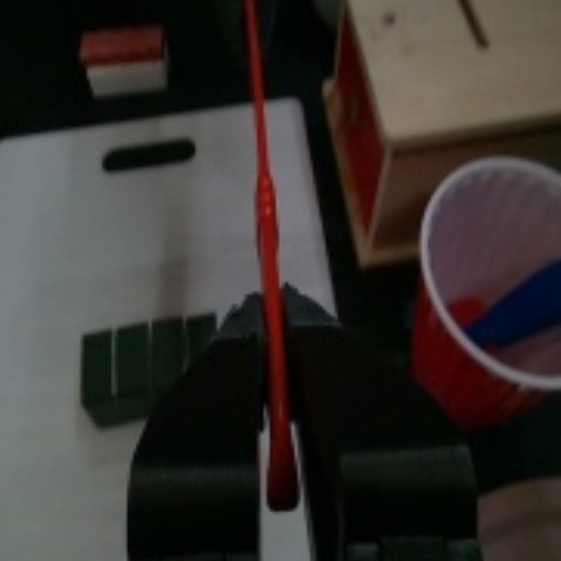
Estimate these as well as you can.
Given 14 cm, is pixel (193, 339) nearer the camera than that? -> No.
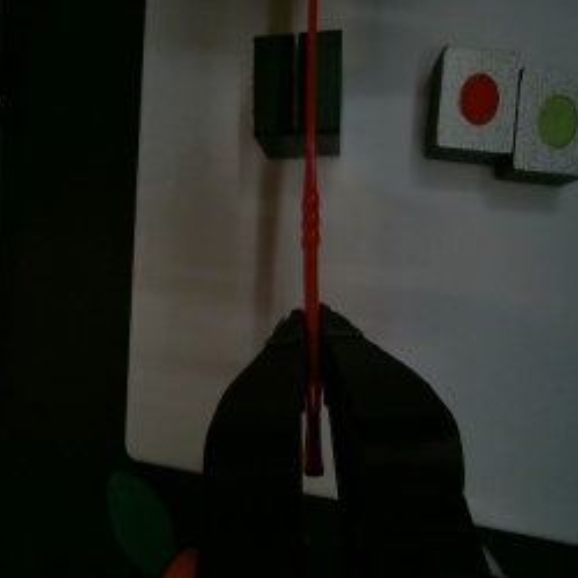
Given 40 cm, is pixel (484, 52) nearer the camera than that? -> Yes.
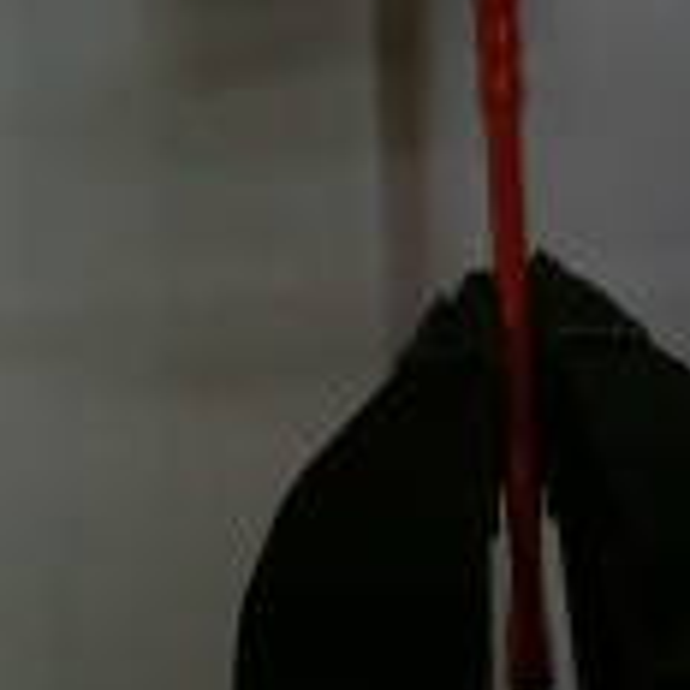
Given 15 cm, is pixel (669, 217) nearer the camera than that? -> No.
